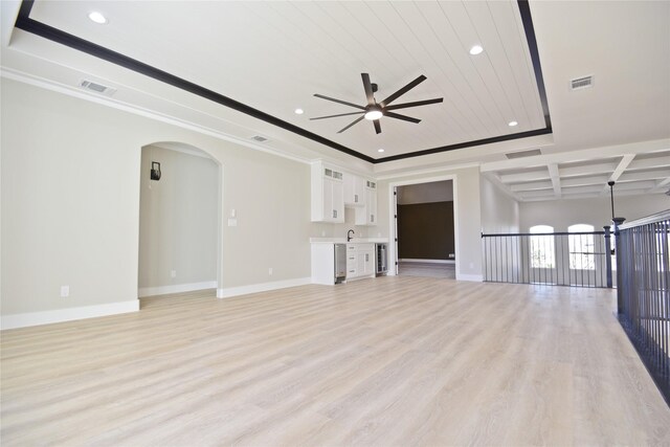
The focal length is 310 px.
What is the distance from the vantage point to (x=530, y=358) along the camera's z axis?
246 cm

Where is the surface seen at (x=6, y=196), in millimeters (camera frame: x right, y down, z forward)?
(-3486, -289, 3328)

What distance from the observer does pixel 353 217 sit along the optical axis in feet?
27.4

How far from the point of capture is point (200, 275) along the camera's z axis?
6250mm

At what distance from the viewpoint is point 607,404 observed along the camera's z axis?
1.76 m

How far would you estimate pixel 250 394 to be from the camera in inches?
74.5

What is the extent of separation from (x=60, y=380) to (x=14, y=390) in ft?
0.71

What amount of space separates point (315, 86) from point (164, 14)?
187 centimetres

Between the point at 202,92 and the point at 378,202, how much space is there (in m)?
5.63

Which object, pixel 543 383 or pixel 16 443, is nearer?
pixel 16 443

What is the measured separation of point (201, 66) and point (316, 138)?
2.80 m

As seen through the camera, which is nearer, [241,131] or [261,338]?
[261,338]

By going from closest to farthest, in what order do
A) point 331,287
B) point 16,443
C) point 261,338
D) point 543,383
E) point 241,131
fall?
point 16,443, point 543,383, point 261,338, point 241,131, point 331,287

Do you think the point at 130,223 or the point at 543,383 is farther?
the point at 130,223

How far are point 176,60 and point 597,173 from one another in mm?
9109

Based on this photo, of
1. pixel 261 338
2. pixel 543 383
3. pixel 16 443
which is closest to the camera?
pixel 16 443

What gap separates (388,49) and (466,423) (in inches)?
135

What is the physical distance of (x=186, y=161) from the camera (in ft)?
19.9

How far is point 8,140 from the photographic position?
335cm

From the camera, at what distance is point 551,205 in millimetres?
12469

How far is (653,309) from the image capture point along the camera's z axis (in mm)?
2365

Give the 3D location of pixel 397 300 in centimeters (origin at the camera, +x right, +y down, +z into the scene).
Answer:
(96, 119, 482)

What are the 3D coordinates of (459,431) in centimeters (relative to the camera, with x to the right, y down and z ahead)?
(60, 100, 151)
